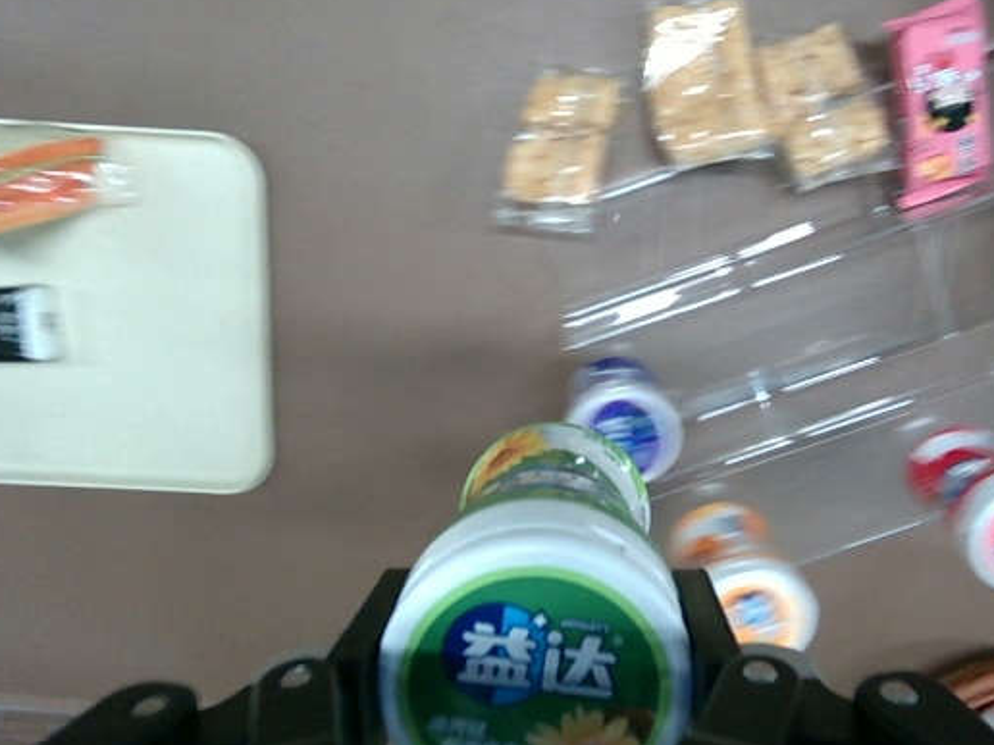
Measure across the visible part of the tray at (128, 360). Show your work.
Real size ≈ 27.0 cm
Edges: (123, 128), (123, 488)
Size in the image = 488 - 128 = 360 px
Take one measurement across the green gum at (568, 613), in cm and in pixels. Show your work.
Real size ≈ 4.7 cm
Edges: (393, 613), (682, 613)
Size in the image = 682 - 393 = 289 px
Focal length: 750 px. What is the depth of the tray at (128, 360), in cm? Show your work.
Distance from the camera = focal length · real size / size in the image = 750 · 27.0 / 360 = 56.2 cm
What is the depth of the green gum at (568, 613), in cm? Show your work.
Distance from the camera = focal length · real size / size in the image = 750 · 4.7 / 289 = 12.2 cm
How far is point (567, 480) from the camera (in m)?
0.15
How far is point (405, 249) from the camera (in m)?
0.54
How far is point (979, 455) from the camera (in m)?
0.38
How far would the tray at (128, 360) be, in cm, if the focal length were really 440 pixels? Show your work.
Distance from the camera = focal length · real size / size in the image = 440 · 27.0 / 360 = 33.0 cm
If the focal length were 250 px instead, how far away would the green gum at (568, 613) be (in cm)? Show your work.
Distance from the camera = focal length · real size / size in the image = 250 · 4.7 / 289 = 4.1 cm
